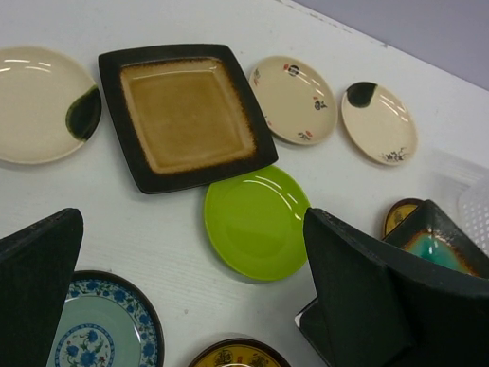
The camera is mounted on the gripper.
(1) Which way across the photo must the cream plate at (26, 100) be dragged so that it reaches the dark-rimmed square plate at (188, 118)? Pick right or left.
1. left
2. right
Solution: 2
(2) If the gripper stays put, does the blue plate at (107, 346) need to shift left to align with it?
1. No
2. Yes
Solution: 1
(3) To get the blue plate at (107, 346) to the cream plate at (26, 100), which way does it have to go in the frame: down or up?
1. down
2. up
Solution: 2
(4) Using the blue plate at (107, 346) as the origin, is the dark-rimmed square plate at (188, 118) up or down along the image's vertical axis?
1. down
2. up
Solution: 2
